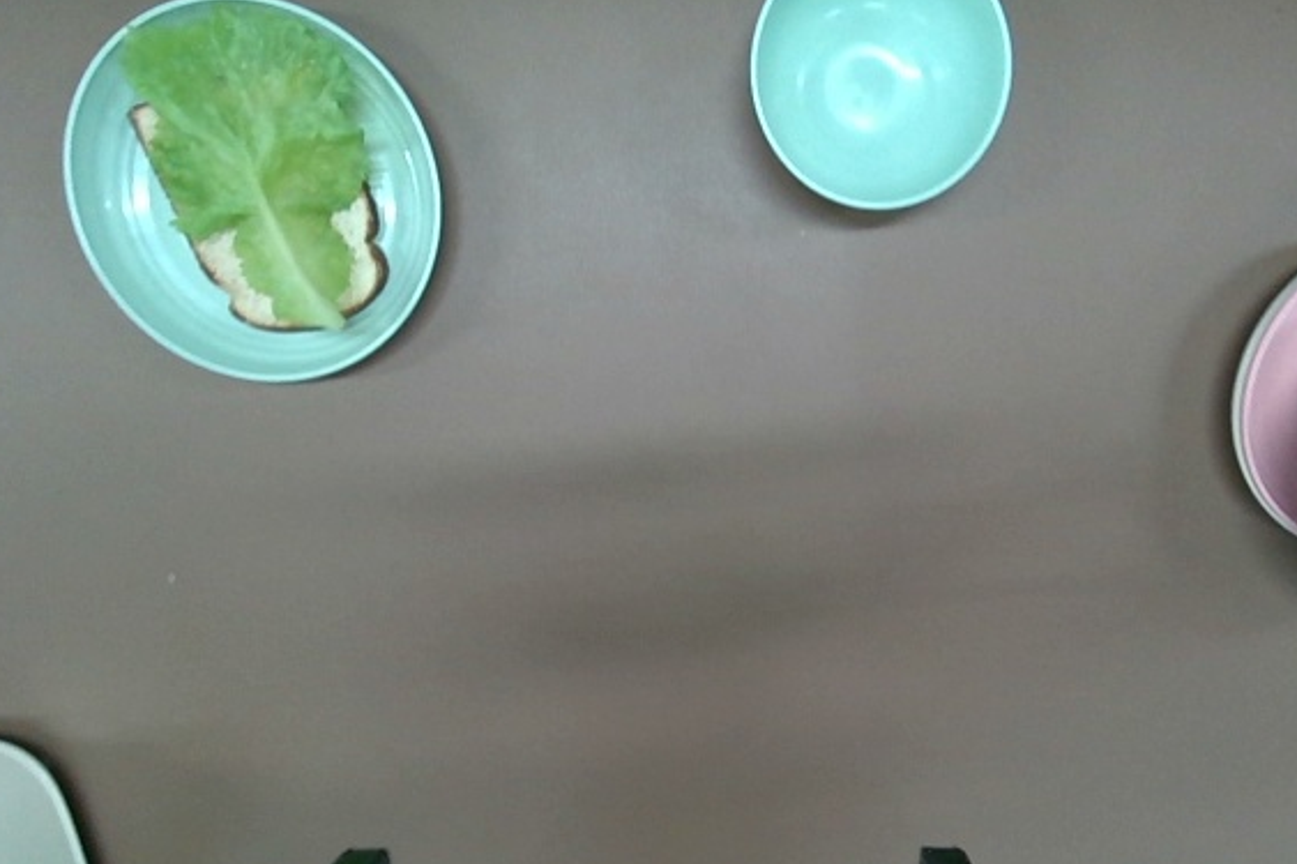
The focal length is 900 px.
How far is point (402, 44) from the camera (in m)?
0.487
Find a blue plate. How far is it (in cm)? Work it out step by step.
Pixel: (141, 256)
Edges: (104, 286), (399, 89)
Size in pixels = √((399 − 104)² + (286 − 89)²) = 355 px
Actual size ≈ 19.9 cm
Depth = focal length × actual size / size in pixels = 900 × 19.9 / 355 = 50.5 cm
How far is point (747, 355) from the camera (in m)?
0.536
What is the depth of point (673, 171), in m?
0.509
